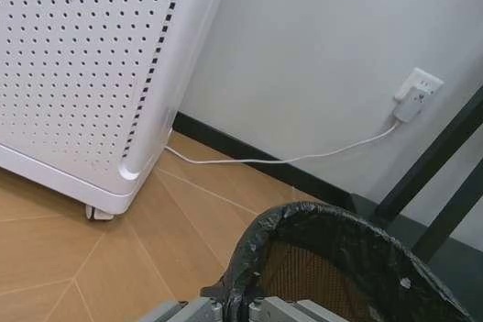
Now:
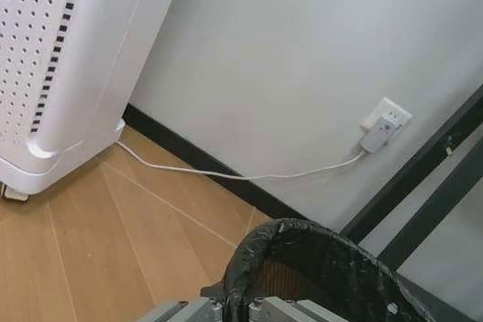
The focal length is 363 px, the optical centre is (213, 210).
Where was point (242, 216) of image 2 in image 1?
[285, 197]
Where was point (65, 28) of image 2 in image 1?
[154, 60]
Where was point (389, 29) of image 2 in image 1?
[417, 1]
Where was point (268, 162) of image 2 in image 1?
[304, 144]
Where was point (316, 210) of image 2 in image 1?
[354, 183]
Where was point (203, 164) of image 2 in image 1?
[241, 153]
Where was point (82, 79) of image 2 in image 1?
[165, 103]
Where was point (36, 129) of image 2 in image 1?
[125, 155]
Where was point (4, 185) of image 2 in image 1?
[91, 208]
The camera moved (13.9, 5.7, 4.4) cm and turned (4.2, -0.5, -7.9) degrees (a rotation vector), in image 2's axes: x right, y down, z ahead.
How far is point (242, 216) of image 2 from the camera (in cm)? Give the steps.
In image 1: (285, 197)
Lens distortion: small
With the camera's turn undone = (285, 197) rotated by (-4.2, 0.5, 7.9) degrees = (288, 234)
Parallax in x = 288 − 242 = 46 px
Pixels from centre = 288 − 213 = 75 px
Depth = (focal length × move right − pixels from centre × move ahead) ÷ parallax = (363 × 13.9 − 75 × 4.4) ÷ 46 = (5045.7 − 330) ÷ 46 = 4715.7 ÷ 46 = 102.5 cm
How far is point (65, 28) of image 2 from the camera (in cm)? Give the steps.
In image 1: (154, 60)
Lens distortion: small
With the camera's turn undone = (154, 60) rotated by (-4.2, 0.5, 7.9) degrees = (178, 84)
Parallax in x = 178 − 65 = 113 px
Pixels from centre = 178 − 213 = -35 px
Depth = (focal length × move right − pixels from centre × move ahead) ÷ parallax = (363 × 13.9 − (-35) × 4.4) ÷ 113 = (5045.7 − (-154)) ÷ 113 = 5199.7 ÷ 113 = 46.0 cm
